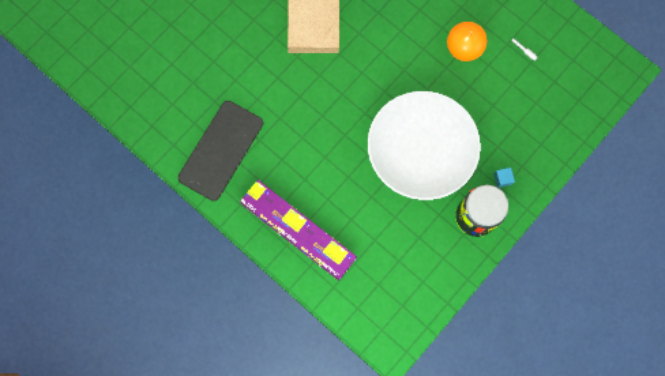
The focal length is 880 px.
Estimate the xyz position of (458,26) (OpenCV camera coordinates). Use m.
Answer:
(0.207, -0.266, 1.449)

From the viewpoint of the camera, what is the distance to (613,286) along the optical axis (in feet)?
7.284

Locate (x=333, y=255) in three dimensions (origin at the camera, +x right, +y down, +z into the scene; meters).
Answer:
(0.001, 0.106, 1.382)

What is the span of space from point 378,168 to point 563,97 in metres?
0.342

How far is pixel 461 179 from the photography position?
1.409 meters

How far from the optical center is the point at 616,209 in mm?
2261

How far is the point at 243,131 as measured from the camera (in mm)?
1448

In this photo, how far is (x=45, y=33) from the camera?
148.6 cm

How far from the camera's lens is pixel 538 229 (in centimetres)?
224.6

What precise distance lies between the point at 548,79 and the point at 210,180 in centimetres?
58.9

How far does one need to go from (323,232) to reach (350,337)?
0.170 metres

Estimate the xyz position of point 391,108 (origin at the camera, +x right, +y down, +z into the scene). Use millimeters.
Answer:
(96, -130, 1429)

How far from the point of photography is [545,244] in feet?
7.344

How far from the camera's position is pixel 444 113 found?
1444 millimetres

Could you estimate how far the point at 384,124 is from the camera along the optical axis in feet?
4.714
